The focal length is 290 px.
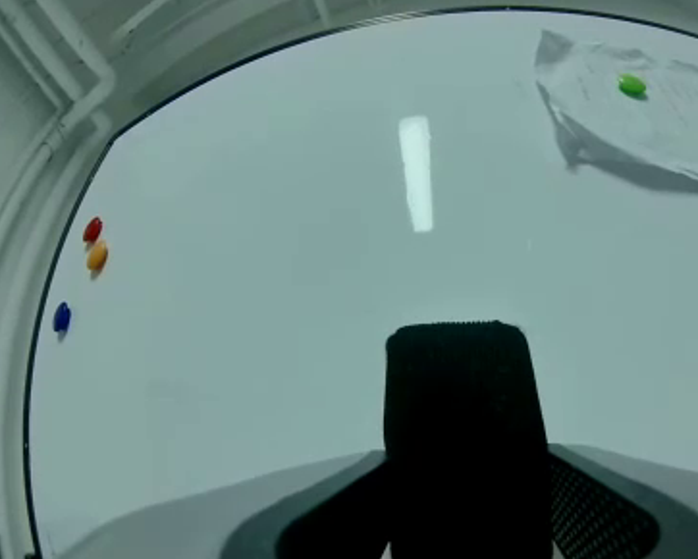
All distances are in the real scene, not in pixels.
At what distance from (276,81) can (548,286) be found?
344mm

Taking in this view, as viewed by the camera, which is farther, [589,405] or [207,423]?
[207,423]

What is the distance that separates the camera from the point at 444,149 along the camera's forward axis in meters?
0.181

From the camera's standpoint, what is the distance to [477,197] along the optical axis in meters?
0.155

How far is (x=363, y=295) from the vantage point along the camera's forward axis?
0.151 metres

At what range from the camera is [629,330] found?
0.093 metres

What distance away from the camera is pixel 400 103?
0.221 m

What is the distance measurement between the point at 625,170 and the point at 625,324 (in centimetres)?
11.5

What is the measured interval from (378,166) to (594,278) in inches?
5.85

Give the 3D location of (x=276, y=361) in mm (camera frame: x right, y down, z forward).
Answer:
(-38, 41, 152)

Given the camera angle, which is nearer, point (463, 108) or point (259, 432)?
point (259, 432)

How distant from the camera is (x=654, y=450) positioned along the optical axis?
0.065 m

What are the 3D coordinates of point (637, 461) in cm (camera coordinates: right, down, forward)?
(11.6, 7.9, 6.7)

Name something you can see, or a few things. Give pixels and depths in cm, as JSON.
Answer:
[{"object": "green magnet", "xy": [631, 87], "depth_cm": 15.6}, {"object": "eraser", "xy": [457, 480], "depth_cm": 7.0}]

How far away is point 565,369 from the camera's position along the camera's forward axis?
0.323ft

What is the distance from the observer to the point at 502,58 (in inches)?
8.76

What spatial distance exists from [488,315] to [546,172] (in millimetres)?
105
